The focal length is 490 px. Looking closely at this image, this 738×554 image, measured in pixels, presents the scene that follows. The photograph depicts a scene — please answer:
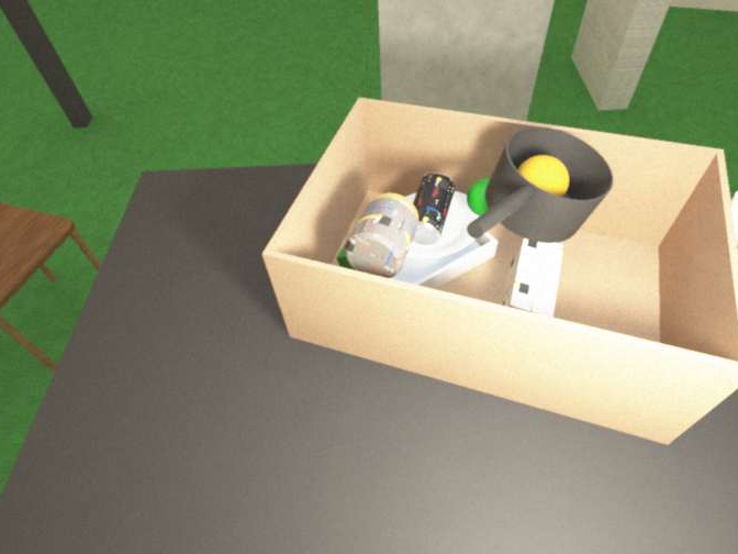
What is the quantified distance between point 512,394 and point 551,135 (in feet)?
1.387

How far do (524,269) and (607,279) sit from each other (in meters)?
0.204

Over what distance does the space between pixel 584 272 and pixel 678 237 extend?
0.155m

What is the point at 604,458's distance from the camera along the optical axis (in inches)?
27.50

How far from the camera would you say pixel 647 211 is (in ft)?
2.887

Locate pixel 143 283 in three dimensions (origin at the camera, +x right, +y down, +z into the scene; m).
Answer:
(-0.438, 0.012, 0.941)

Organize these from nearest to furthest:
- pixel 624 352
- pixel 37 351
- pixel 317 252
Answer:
1. pixel 624 352
2. pixel 317 252
3. pixel 37 351

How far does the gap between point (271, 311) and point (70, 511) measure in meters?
0.415

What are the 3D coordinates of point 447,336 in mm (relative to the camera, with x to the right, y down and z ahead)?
(109, 83, 682)

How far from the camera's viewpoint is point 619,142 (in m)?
0.798

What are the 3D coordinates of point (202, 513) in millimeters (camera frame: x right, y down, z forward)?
(-232, 330, 678)

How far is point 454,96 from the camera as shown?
2.086 meters

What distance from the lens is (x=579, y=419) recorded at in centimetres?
73.5

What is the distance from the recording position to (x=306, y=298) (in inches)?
28.69

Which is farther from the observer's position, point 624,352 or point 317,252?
point 317,252

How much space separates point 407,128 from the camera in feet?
2.987

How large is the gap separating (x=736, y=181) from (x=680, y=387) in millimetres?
2293

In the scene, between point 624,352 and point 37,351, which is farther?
point 37,351

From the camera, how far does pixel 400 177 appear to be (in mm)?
1009

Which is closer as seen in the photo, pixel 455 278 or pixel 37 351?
pixel 455 278

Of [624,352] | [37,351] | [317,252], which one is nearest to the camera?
[624,352]

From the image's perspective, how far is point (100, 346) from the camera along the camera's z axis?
856 mm

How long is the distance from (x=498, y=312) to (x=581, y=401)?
0.216 meters
